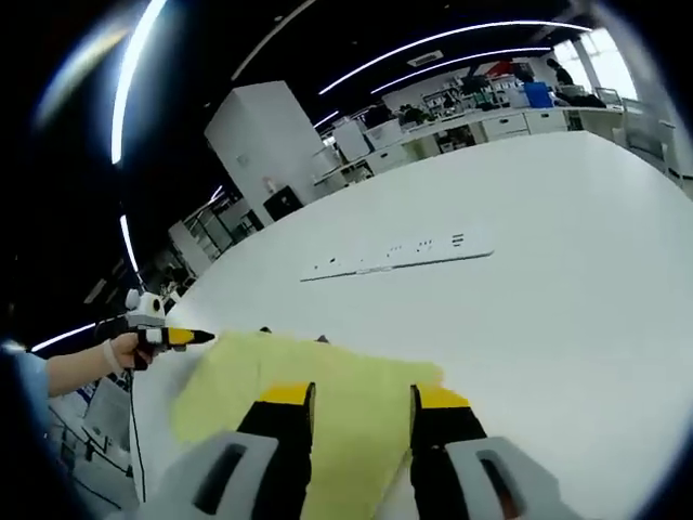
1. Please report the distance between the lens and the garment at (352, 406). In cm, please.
15.3 cm.
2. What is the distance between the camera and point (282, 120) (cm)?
237.5 cm.
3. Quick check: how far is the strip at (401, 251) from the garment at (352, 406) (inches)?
8.1 in.
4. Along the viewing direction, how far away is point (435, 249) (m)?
0.264 m.
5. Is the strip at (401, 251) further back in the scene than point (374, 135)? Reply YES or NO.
NO.
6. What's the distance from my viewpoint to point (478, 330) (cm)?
15.6 cm.
